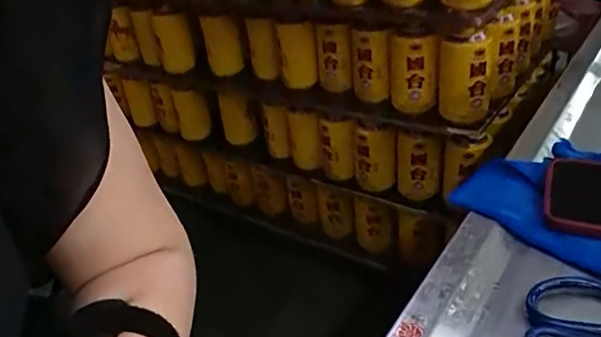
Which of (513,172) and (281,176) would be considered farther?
(281,176)

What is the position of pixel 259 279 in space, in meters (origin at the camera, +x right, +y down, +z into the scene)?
(-0.127, 0.345, 1.649)

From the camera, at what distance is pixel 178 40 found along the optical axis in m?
1.337

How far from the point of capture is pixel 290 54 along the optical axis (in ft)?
3.744

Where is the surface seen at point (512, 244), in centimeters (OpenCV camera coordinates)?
(16.5, 5.9, 41.3)

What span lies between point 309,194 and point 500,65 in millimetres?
520

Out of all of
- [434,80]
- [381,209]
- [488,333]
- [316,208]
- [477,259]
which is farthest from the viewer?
[316,208]

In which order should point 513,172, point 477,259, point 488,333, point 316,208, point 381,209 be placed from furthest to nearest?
1. point 316,208
2. point 381,209
3. point 513,172
4. point 477,259
5. point 488,333

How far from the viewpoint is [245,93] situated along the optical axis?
4.146 ft

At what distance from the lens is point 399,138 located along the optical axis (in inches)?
40.94

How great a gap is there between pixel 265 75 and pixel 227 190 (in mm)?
429

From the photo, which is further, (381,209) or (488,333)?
(381,209)

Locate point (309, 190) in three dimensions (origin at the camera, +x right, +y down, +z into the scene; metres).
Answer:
(0.023, 0.054, 1.292)

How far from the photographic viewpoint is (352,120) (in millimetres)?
1066

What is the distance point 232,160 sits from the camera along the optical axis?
1.414 meters

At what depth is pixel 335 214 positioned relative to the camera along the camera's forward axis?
1277 mm

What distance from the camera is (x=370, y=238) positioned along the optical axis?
1242mm

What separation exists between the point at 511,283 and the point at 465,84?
61.8 cm

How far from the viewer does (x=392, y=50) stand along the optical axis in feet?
3.144

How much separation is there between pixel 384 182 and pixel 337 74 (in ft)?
0.805

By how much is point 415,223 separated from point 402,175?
11.6 cm

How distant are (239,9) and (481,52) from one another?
1.696 feet

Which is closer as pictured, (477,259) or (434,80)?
(477,259)
